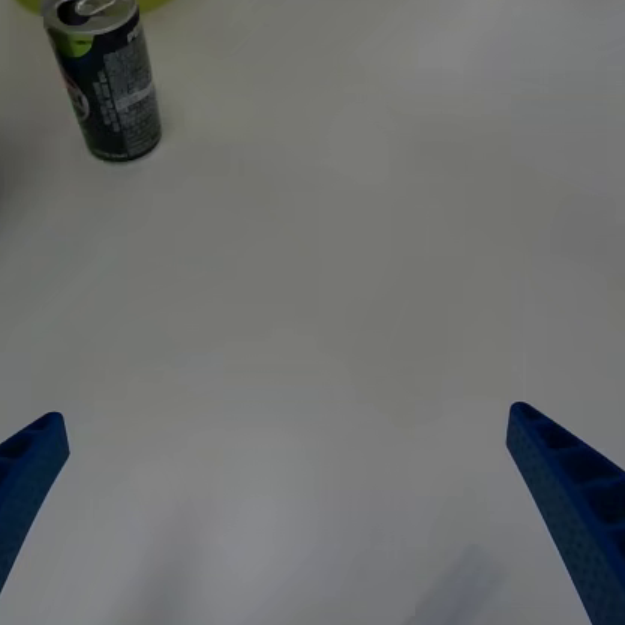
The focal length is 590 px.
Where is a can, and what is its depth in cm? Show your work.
Location: (99, 41)
Endpoints: (65, 81), (147, 53)
Span in the image = √((147 − 65)² + (81 − 53)²) = 87 px
Physical span ≈ 4.9 cm
Distance from the camera = focal length × physical span / span in the image = 590 × 4.9 / 87 = 33.2 cm
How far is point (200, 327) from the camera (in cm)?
33.3
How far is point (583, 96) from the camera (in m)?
0.45
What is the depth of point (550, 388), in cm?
32.6
